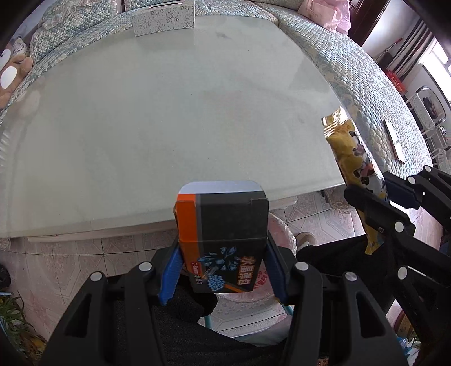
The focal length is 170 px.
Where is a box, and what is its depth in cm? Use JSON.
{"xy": [221, 218], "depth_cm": 9.0}
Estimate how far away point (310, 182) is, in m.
0.23
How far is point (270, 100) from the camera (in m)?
0.27
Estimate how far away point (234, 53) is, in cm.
30.2
